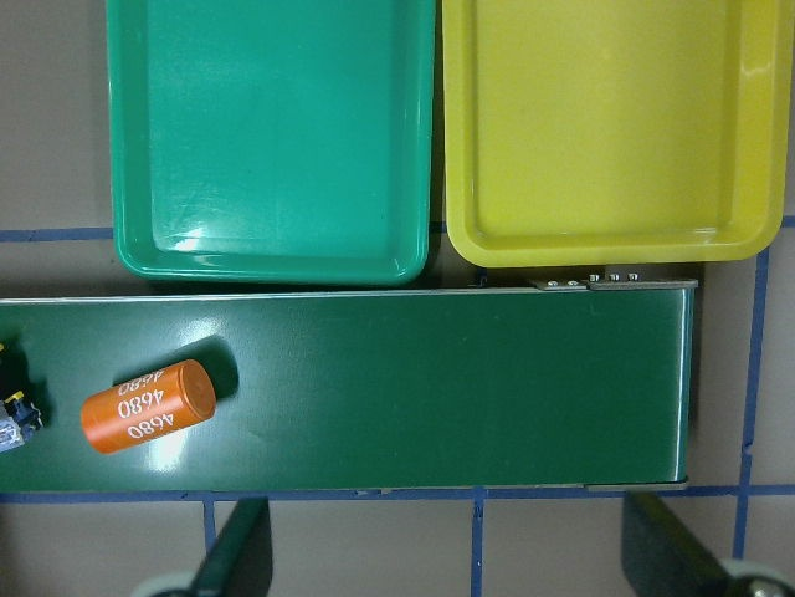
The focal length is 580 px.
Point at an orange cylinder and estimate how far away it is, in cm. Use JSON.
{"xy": [169, 398], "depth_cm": 40.5}
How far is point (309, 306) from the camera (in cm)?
42.4
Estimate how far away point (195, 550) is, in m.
0.532
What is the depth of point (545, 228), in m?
0.482
